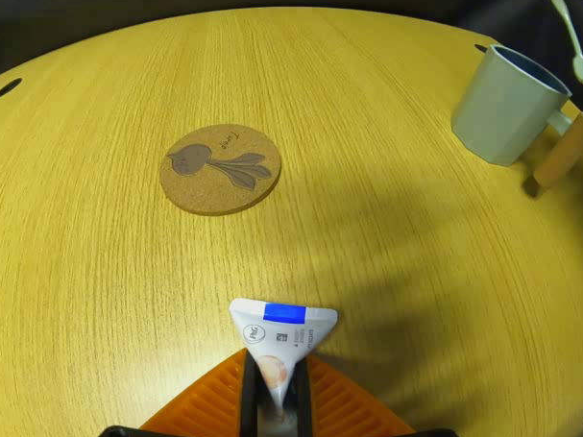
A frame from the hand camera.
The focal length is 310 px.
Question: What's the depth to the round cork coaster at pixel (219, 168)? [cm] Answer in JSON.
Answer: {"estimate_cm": 20}

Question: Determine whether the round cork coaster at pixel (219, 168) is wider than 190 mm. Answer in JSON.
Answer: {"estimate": false}

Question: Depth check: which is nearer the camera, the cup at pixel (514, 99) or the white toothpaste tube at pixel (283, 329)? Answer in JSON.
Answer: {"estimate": "white toothpaste tube"}

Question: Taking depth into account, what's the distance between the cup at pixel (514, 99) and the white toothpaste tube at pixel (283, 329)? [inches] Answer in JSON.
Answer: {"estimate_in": 10}

